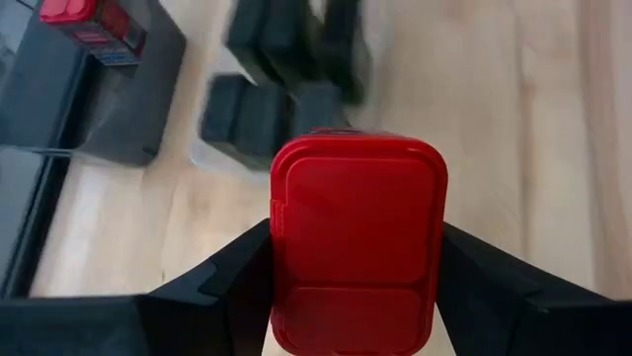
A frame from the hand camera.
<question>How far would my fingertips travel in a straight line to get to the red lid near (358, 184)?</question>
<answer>~3.4 cm</answer>
